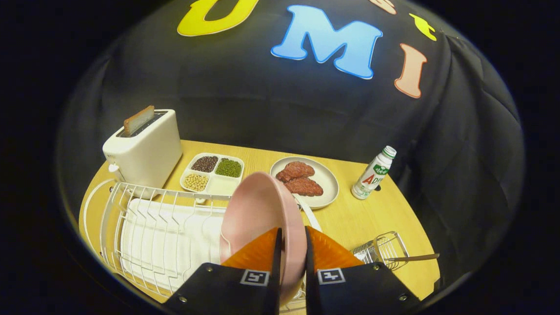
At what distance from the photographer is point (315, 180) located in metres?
0.478

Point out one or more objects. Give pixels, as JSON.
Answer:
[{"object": "wire basket", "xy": [382, 250]}, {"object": "spoon", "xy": [416, 258]}, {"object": "white wire rack", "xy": [157, 228]}]

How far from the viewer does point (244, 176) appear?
444mm

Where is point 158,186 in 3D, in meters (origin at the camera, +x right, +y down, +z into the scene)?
(-0.310, 0.075, 0.312)

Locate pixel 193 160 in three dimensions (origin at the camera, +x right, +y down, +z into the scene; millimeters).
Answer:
(-267, 6, 442)

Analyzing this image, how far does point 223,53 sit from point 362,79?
479mm

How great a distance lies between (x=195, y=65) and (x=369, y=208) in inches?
30.44

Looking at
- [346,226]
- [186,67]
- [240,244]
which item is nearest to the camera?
[240,244]

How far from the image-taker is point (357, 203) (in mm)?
429

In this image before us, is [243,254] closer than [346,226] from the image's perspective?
Yes

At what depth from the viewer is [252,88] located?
1.549ft

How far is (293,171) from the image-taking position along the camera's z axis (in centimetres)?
46.8

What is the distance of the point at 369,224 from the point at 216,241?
1.267ft

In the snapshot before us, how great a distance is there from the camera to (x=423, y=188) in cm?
57.7

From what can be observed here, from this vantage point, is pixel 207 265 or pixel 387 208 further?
pixel 387 208

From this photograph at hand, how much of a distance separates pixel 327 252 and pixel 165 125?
44.4 cm

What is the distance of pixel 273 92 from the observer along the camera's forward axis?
486 mm

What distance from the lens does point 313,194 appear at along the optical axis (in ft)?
1.358
